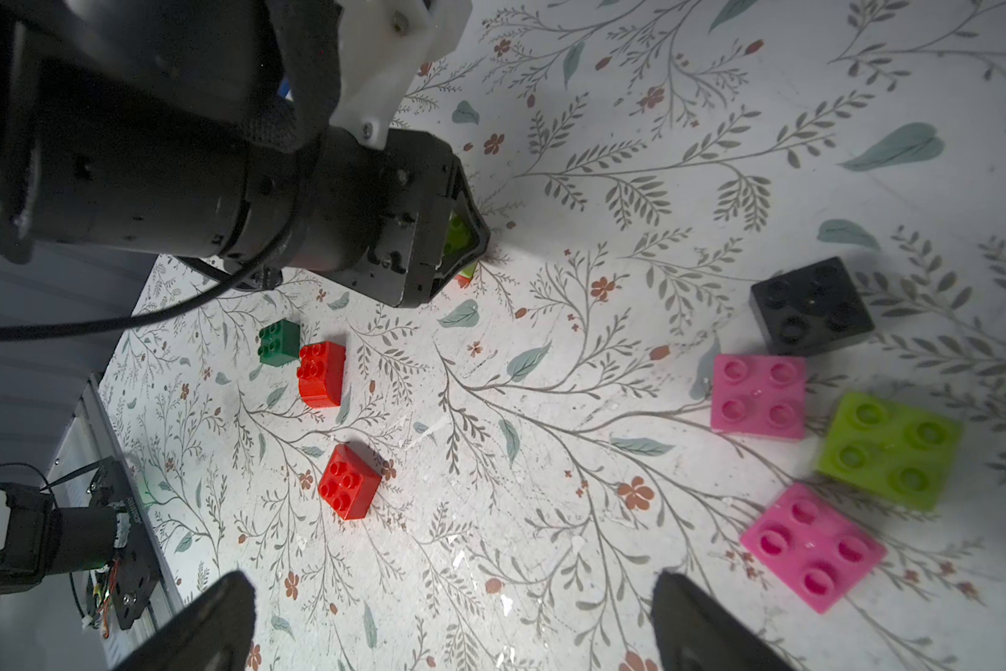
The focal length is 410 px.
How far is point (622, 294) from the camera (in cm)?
23.2
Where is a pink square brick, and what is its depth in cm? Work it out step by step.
Location: (804, 541)
Opposite edges: (782, 580), (841, 515)
Span in the image = √((841 − 782)² + (580 − 515)²) = 88 px
True span ≈ 3.1 cm
Depth = focal length × true span ÷ span in the image = 410 × 3.1 ÷ 88 = 14.4 cm
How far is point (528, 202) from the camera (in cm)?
28.1
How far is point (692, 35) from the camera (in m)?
0.243
